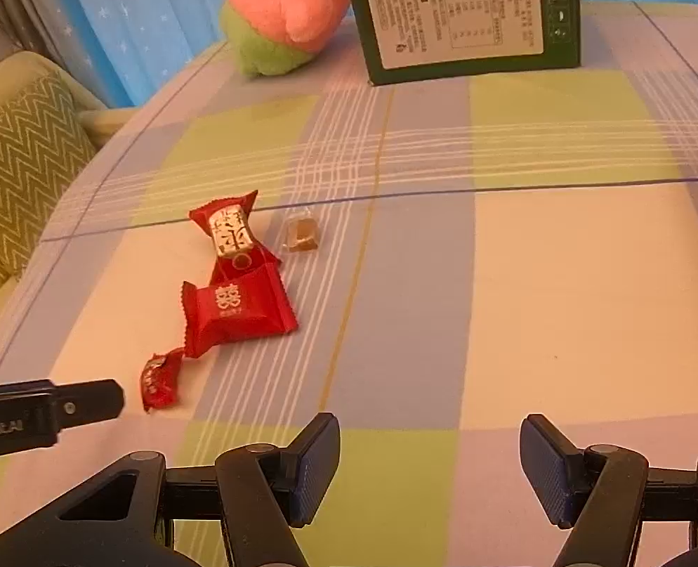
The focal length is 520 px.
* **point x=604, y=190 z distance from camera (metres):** 0.315
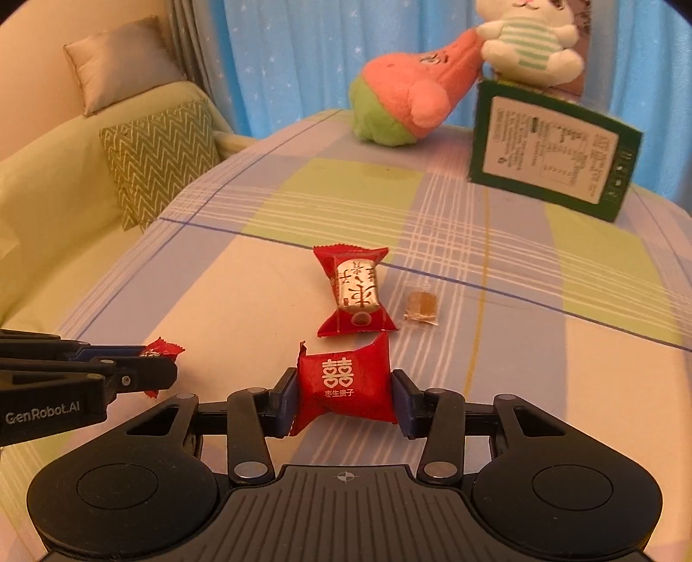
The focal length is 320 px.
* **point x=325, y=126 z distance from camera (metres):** 0.507
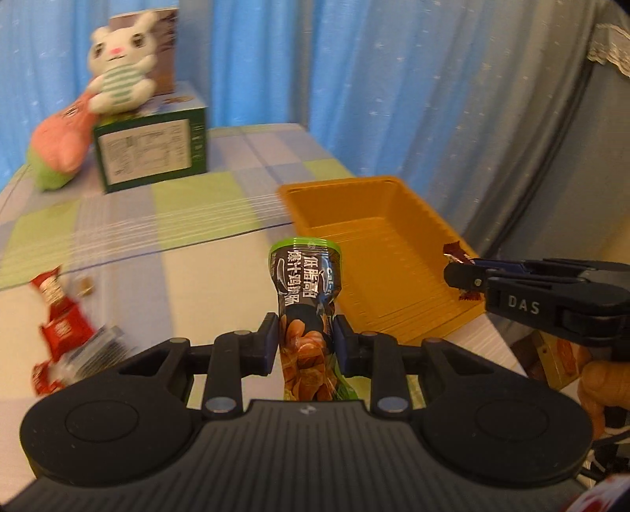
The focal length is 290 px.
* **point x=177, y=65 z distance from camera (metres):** 0.561
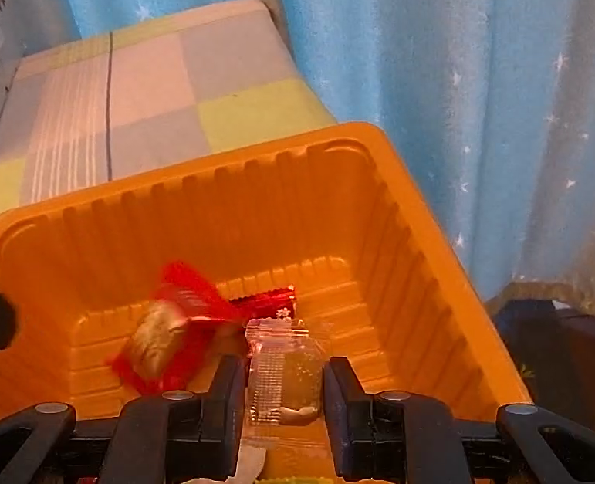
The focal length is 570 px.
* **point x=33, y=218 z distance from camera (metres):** 0.278
